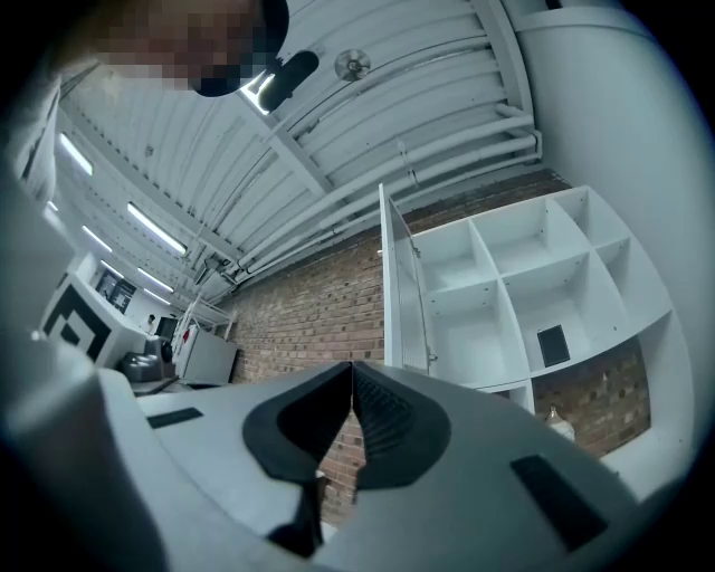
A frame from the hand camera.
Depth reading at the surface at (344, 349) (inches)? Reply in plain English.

About 40.0 inches.

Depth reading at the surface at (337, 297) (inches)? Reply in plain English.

About 50.8 inches.

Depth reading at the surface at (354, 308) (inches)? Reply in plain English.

About 45.0 inches.

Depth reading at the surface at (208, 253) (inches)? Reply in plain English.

About 98.9 inches.

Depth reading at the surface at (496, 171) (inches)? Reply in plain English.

About 38.1 inches.

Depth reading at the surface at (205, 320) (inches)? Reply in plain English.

About 96.1 inches.

